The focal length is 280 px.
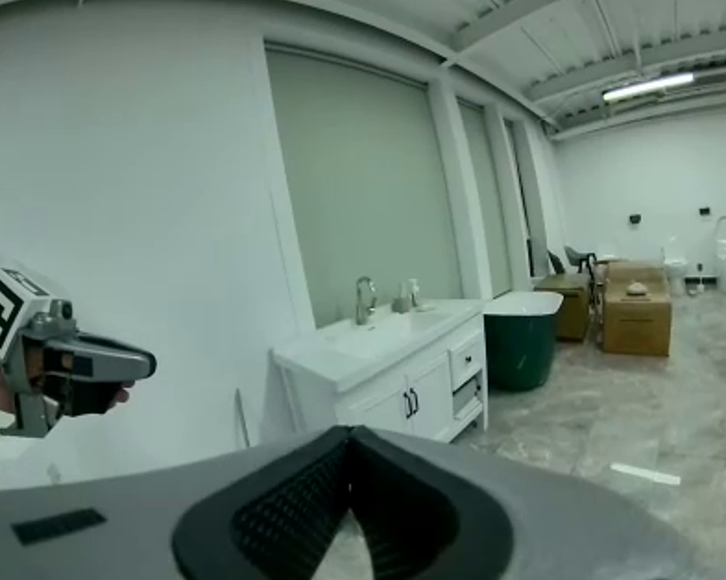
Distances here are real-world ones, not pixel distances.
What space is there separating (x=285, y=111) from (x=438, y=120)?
4.930ft

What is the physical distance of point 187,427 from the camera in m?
1.02

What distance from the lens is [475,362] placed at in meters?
1.43

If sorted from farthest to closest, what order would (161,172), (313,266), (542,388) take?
(542,388)
(313,266)
(161,172)

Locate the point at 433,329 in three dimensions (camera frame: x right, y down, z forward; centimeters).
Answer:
(30.7, 17.3, 119.8)

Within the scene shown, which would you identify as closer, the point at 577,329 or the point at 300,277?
the point at 300,277

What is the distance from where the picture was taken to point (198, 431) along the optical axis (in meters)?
1.05

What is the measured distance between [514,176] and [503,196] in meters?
0.26

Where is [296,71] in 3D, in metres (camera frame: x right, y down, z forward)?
(-0.408, -1.400, 1.482)

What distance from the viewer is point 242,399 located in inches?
46.26

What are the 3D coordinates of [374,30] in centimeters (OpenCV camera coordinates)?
(10.8, -196.7, 166.5)

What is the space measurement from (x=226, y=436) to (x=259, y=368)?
363 millimetres

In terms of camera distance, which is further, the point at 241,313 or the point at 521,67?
the point at 521,67

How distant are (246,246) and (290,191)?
46.4cm

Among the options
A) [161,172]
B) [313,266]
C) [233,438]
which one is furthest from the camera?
[313,266]

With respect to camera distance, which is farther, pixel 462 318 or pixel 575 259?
pixel 575 259

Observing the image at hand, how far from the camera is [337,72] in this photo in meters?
1.68

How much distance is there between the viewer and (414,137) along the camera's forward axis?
2136 millimetres

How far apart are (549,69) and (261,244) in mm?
3763

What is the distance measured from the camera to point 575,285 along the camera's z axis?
7.635 ft

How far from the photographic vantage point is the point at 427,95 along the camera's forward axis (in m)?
2.28

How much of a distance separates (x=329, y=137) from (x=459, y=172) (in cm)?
123.0

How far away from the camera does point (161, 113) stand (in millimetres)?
939
